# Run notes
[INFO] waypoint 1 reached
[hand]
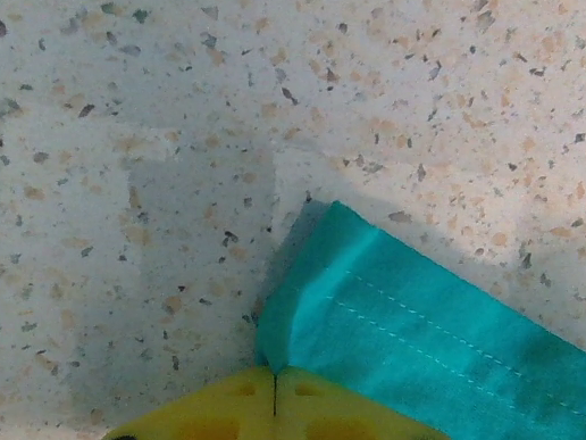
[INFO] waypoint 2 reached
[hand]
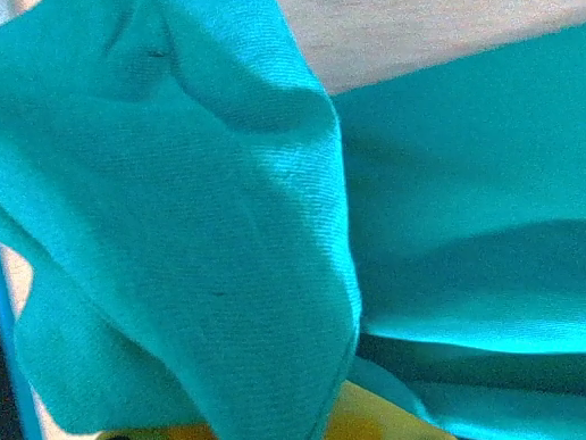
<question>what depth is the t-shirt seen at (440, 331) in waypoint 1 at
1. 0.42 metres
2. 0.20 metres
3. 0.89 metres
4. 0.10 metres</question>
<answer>4</answer>
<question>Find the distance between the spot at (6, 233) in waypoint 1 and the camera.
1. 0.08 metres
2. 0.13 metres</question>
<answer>1</answer>
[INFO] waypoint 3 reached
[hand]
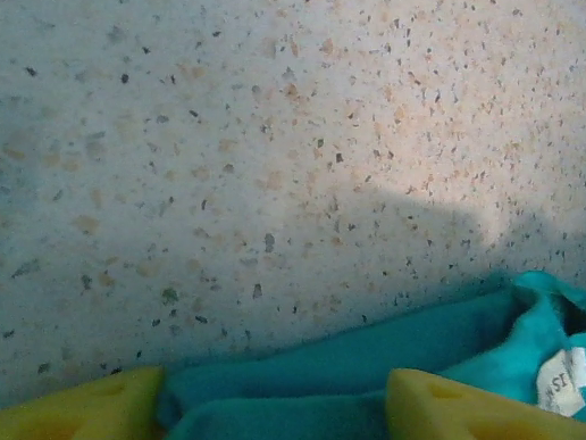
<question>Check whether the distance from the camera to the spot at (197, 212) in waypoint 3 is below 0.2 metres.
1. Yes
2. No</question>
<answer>1</answer>
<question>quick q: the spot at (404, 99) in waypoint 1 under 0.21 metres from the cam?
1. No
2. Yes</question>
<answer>2</answer>
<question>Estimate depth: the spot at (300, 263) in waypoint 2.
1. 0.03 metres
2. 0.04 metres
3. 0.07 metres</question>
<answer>3</answer>
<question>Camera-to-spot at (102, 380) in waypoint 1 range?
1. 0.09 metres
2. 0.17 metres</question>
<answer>1</answer>
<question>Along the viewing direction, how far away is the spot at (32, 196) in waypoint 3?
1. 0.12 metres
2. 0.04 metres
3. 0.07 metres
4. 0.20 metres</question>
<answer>3</answer>
